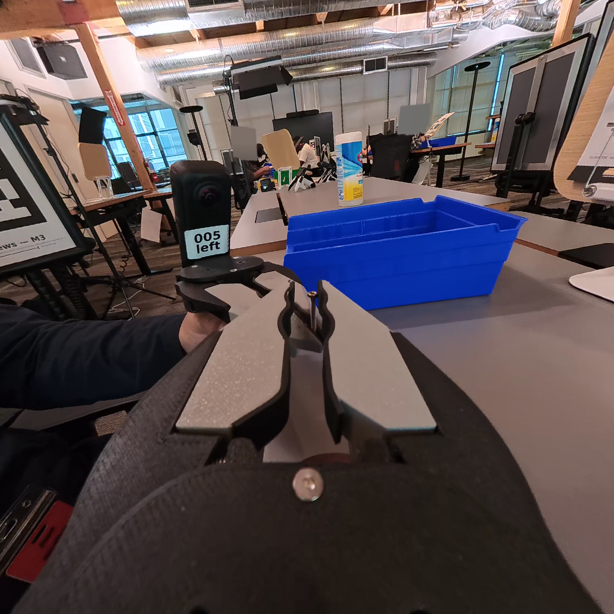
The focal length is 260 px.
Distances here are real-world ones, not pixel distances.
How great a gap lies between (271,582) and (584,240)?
0.679m

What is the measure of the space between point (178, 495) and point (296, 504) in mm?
22

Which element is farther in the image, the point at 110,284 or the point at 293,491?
the point at 110,284

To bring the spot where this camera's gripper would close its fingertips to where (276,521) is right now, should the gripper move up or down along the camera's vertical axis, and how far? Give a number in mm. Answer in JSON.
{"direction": "down", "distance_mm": 52}

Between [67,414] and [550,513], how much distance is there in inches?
24.32

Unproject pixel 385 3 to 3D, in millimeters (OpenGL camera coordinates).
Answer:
(1066, 4143, -3511)

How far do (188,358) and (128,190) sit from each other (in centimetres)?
538.4

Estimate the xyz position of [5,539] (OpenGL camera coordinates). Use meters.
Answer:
(-0.248, -0.191, -0.212)

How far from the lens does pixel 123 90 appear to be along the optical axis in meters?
4.636

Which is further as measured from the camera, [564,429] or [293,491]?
[564,429]

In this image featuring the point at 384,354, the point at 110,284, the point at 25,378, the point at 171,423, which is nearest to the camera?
the point at 171,423

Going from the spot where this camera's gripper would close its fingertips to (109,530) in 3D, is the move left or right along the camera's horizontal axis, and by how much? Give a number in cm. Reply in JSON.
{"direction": "left", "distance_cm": 3.5}

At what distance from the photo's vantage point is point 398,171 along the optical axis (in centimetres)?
216.6

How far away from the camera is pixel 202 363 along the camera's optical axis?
81 mm

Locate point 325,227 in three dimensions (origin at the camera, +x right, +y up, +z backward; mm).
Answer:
(35, 150, -487)

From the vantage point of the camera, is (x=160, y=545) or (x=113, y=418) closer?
(x=160, y=545)

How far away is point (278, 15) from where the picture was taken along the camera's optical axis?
11.286 feet

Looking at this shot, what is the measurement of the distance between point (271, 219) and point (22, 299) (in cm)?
326.3

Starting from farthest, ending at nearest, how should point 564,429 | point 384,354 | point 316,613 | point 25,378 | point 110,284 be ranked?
1. point 110,284
2. point 25,378
3. point 564,429
4. point 384,354
5. point 316,613

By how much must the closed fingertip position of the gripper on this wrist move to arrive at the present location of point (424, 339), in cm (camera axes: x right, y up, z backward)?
(13.5, -5.1, -14.1)

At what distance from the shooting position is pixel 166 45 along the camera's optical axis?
4.697 metres

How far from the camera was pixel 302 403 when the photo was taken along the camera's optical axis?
0.790 ft

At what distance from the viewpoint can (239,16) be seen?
3.337 metres

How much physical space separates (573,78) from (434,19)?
6693 mm

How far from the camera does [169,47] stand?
4.697m

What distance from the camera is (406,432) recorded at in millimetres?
63

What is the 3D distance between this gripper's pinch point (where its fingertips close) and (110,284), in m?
3.289
